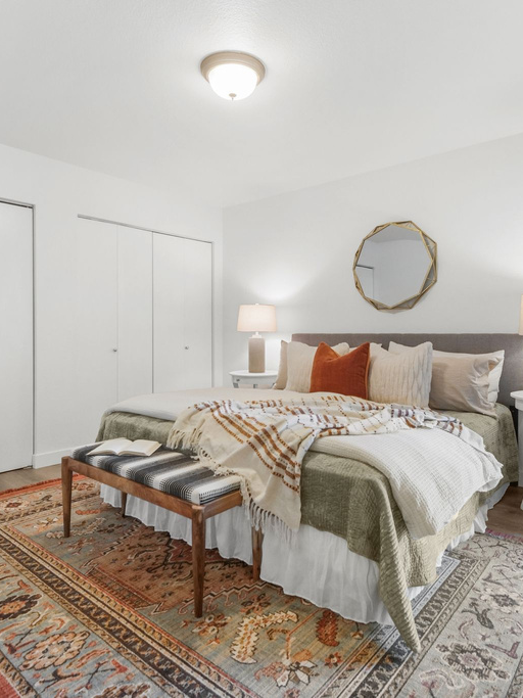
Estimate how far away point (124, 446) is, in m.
2.490
